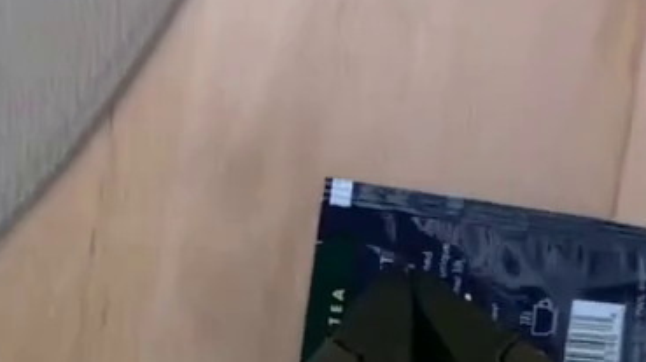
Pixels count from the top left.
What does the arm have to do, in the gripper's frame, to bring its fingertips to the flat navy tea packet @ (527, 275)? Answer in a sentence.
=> Expressed in the hand's own frame, the displacement to the flat navy tea packet @ (527, 275) is 0.9 inches right, 0.2 inches up and 0.1 inches forward.
